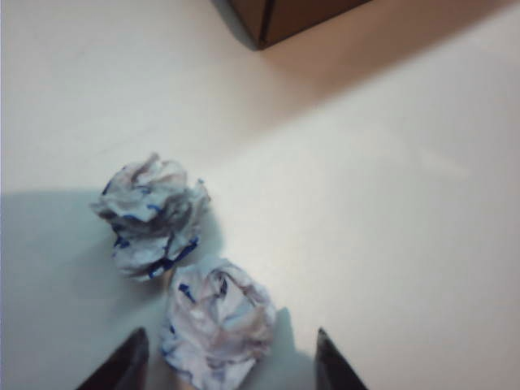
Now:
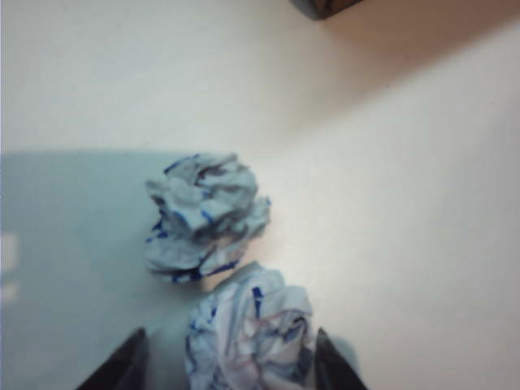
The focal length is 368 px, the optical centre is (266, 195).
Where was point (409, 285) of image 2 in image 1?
[339, 277]
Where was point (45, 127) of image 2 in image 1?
[8, 139]
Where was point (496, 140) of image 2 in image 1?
[409, 152]
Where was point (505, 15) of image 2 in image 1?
[415, 48]
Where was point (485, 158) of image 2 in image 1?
[401, 167]
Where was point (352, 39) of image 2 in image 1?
[285, 67]
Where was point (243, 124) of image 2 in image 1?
[190, 138]
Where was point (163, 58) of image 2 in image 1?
[119, 81]
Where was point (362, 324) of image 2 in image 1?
[298, 313]
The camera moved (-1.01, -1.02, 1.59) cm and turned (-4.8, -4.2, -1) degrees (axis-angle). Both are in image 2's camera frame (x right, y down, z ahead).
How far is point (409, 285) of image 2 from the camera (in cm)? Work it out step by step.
Same point in image 1: (339, 277)
Lens distortion: small
With the camera's turn undone = (339, 277) rotated by (4.8, 4.2, 1) degrees = (365, 248)
Parallax in x = 365 − 409 = -44 px
Pixels from centre = 365 − 266 = 99 px
Depth = (focal length × move right − pixels from centre × move ahead) / parallax = (368 × (-1.01) − 99 × 1.59) / (-44) = (-371.68 − 157.41) / (-44) = -529.09 / (-44) = 12.0 cm
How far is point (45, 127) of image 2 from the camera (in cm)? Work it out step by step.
Same point in image 1: (8, 139)
Lens distortion: small
With the camera's turn undone = (8, 139) rotated by (4.8, 4.2, 1) degrees = (44, 106)
Parallax in y = 106 − 127 = -21 px
Pixels from centre = 106 − 195 = -89 px
Depth = (focal length × move down − pixels from centre × move ahead) / parallax = (368 × (-1.02) − (-89) × 1.59) / (-21) = (-375.36 − (-141.51)) / (-21) = -233.85 / (-21) = 11.1 cm
